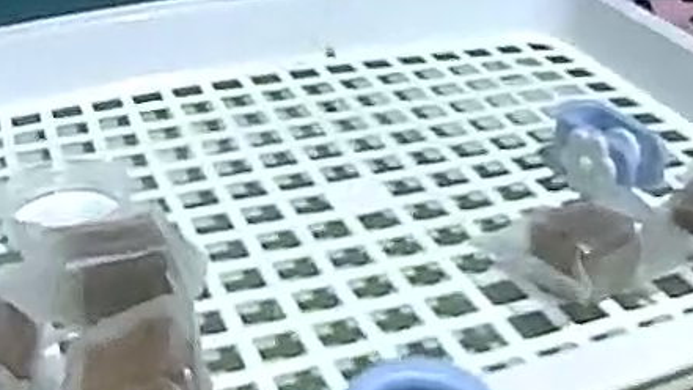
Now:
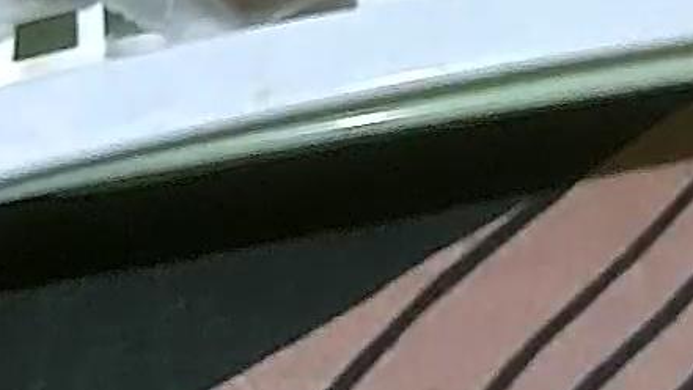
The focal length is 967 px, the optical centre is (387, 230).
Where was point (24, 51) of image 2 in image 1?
out of view
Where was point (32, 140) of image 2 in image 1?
out of view
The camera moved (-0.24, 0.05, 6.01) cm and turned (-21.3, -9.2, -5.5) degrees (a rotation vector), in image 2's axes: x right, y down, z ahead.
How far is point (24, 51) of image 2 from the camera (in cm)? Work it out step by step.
In image 1: out of view, so can't triangulate
Depth ≈ 15.2 cm
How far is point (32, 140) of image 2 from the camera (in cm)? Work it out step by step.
In image 1: out of view, so can't triangulate
Depth ≈ 10.6 cm
